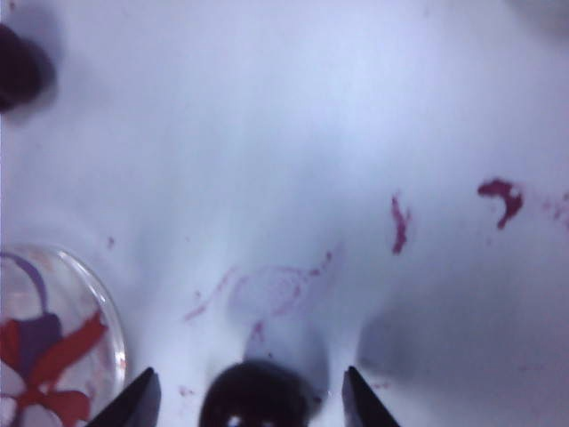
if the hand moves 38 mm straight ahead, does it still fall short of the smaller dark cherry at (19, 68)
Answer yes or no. Yes.
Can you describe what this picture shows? A gripper is over a pale surface marked with reddish-purple stains, with a dark round object between its fingers, another dark object at the top left and a patterned round item on the left.
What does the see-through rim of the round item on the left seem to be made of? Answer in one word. Glass
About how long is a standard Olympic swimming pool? A standard Olympic swimming pool is 50 metres long.
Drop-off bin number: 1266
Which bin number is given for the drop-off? The drop-off bin number is 1266.
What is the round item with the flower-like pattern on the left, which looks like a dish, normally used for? A dish like that is normally used for holding or serving food.
